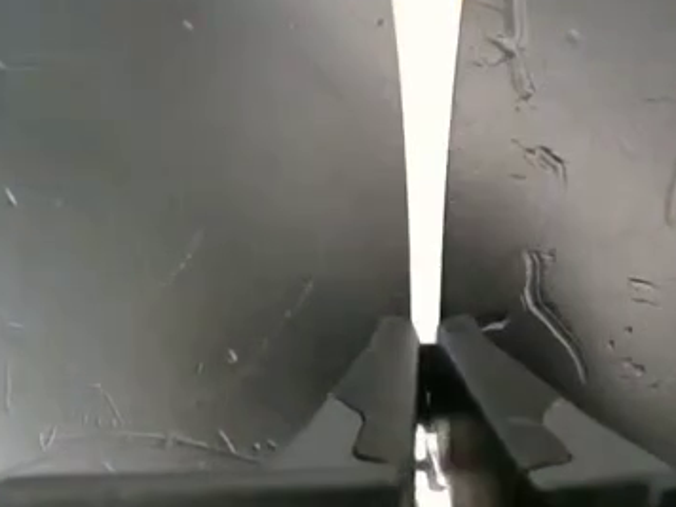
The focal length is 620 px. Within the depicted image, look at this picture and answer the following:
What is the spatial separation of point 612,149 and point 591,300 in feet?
0.091

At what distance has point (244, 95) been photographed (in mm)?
124

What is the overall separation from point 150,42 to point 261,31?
0.023 metres

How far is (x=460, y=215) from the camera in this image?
0.373ft

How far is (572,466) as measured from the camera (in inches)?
2.26

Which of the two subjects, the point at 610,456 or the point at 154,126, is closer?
the point at 610,456

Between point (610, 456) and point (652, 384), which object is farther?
point (652, 384)

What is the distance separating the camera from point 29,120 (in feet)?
0.442

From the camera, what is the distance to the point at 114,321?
131 millimetres

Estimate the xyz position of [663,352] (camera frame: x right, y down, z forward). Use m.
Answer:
(0.058, 0.018, 0.107)

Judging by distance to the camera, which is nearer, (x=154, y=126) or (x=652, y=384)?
(x=652, y=384)

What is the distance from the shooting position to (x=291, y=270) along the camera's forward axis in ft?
0.401

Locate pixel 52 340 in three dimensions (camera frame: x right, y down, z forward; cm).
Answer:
(-6.0, 1.8, 13.4)

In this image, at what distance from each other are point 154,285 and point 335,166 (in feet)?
0.147

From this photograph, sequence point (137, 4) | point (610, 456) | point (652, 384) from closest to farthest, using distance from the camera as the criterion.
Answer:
point (610, 456) < point (652, 384) < point (137, 4)

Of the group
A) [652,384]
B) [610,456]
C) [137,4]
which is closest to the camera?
[610,456]

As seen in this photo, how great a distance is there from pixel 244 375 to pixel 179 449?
0.069 feet

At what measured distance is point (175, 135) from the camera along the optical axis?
12.7cm

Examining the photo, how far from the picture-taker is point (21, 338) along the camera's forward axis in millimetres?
136

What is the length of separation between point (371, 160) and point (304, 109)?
17mm

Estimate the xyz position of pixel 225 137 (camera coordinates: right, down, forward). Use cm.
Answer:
(-2.2, -2.3, 12.5)

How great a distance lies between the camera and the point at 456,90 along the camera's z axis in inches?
4.47

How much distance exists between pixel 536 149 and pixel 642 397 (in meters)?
0.049
